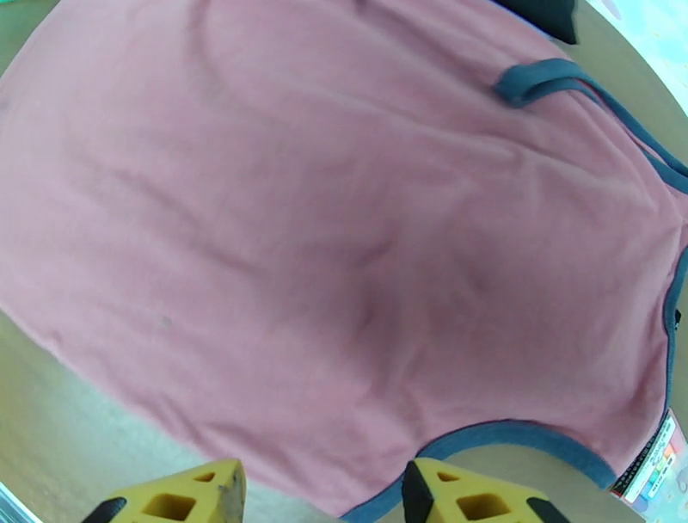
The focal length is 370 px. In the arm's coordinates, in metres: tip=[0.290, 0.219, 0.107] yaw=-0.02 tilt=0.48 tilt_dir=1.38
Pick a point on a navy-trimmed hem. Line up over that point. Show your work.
Navy-trimmed hem: at (482, 435)
Where the gripper would land: (321, 382)
Offset right in the picture ≈ 0.095 m
Offset up in the picture ≈ -0.039 m
Picture right, in the arm's axes = (cos(yaw), sin(yaw)) = (cos(-0.02), sin(-0.02)) = (1.000, -0.020)
Picture up, in the arm's axes = (-sin(yaw), cos(yaw)) = (0.020, 1.000)
Move = offset right × picture right + offset up × picture up = 0.095 × (1.000, -0.020) + (-0.039) × (0.020, 1.000) = (0.094, -0.041) m
New position = tip + move = (0.290, 0.219) + (0.094, -0.041) = (0.384, 0.178) m
Distance to move = √(0.094² + (-0.041)²) = 0.103 m
Already lined up (within 0.02 m)? 0.103 ≥ 0.02, so no
